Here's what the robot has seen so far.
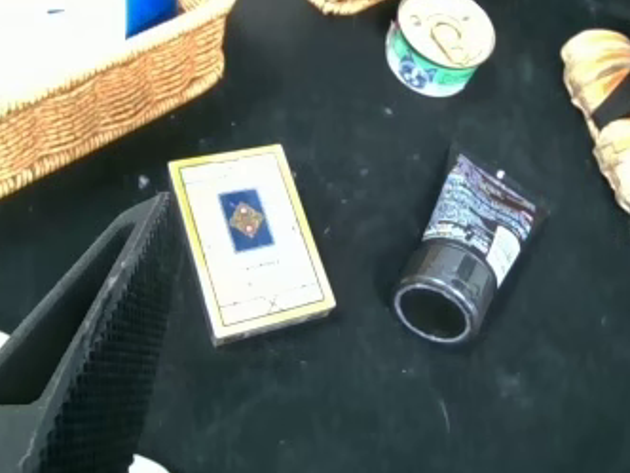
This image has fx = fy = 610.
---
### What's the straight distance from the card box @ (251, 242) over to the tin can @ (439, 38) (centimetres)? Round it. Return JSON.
{"result_cm": 17}

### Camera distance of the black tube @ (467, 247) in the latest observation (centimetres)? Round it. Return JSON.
{"result_cm": 31}

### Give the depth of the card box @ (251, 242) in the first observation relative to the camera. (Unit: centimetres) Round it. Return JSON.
{"result_cm": 31}

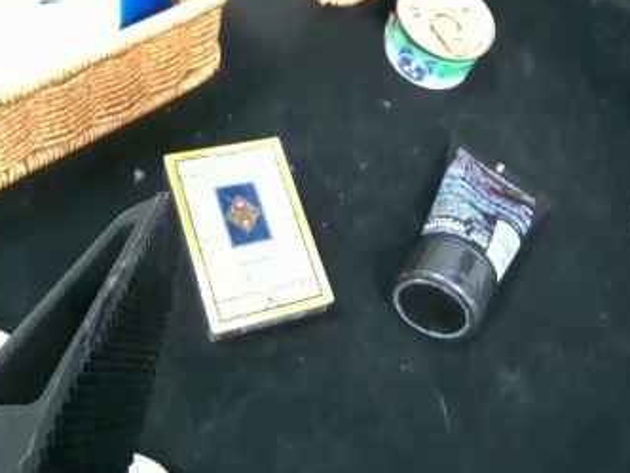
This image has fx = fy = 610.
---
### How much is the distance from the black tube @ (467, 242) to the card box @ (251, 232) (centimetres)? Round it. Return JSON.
{"result_cm": 11}

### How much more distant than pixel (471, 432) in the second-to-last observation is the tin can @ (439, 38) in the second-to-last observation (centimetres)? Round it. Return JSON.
{"result_cm": 6}

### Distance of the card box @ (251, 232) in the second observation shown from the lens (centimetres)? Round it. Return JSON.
{"result_cm": 31}

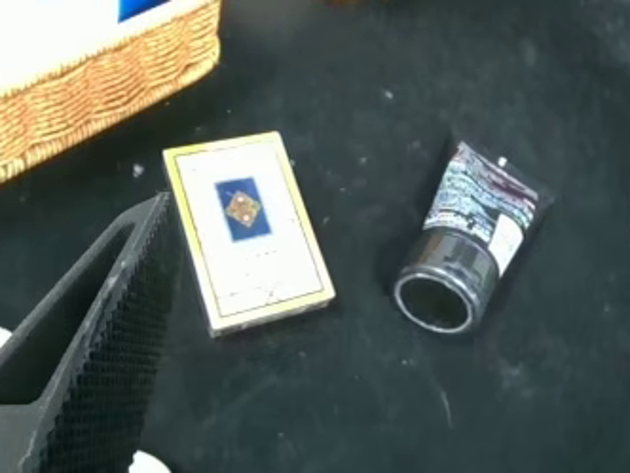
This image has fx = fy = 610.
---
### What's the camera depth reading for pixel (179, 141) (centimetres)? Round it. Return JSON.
{"result_cm": 33}

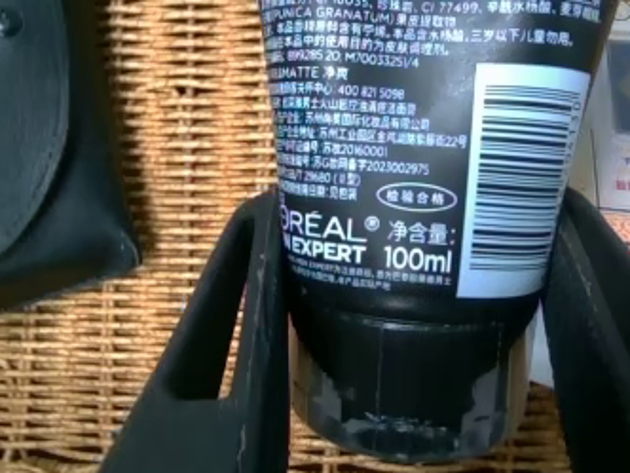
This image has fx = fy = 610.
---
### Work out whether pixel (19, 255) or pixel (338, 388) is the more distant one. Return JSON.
{"result": "pixel (19, 255)"}

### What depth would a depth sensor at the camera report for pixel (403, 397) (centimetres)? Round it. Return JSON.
{"result_cm": 10}

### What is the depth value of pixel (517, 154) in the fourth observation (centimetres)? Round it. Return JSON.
{"result_cm": 9}

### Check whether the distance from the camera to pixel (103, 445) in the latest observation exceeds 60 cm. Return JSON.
{"result": false}

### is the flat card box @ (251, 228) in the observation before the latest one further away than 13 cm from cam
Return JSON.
{"result": true}

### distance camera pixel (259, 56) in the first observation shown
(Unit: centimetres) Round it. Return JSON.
{"result_cm": 38}

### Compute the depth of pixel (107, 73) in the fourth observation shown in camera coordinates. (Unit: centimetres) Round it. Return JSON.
{"result_cm": 22}

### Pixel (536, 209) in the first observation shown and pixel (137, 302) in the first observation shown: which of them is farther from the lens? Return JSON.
{"result": "pixel (536, 209) in the first observation shown"}

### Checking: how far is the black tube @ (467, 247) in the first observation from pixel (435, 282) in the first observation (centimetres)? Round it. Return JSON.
{"result_cm": 3}

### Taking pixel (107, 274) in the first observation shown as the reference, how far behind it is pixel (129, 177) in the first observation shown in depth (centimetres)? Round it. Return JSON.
{"result_cm": 23}

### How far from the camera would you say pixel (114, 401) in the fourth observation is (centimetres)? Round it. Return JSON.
{"result_cm": 23}

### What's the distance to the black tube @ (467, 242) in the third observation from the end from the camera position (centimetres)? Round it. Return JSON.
{"result_cm": 31}

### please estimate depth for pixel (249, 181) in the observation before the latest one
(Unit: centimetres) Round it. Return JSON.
{"result_cm": 32}

